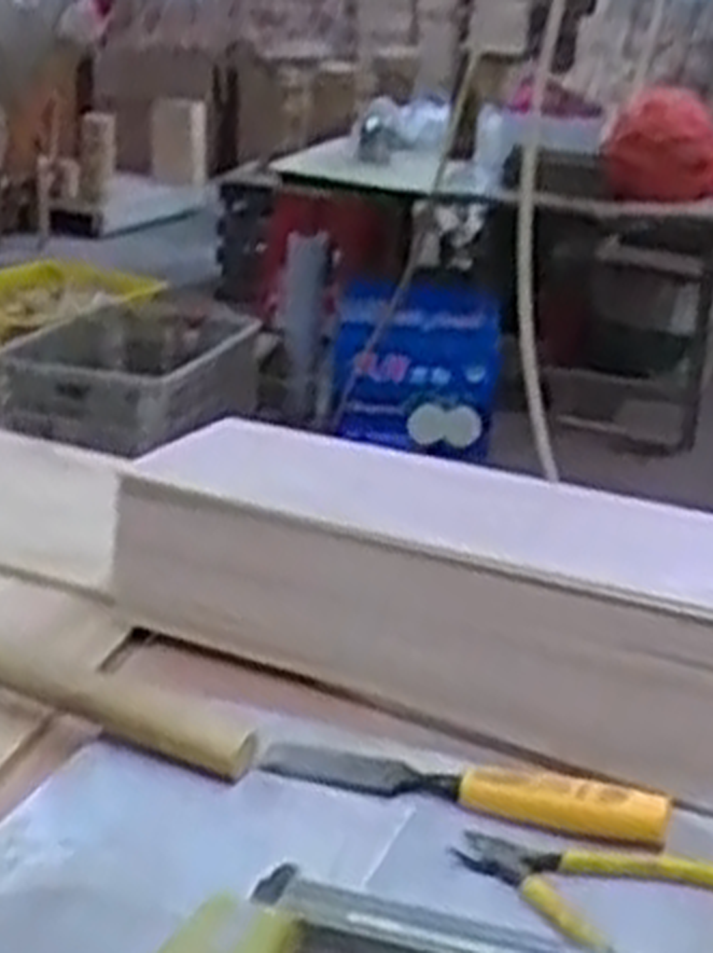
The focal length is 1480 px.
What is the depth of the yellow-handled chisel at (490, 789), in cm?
83.6
